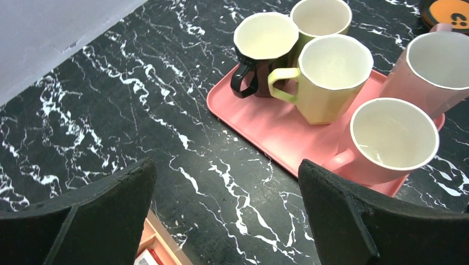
Along the direction of approach, how far does the tray located at <267, 121> lie ahead of the tips? Report lengths in millimeters. Digits only.
Answer:
179
After going 200mm forward, am I still short of the pale pink cup located at <390, 142>? (Y/N)
Answer:
N
does the gripper need to shift right to line up with the pale pink cup located at <390, 142>
(Y/N)
Answer:
Y
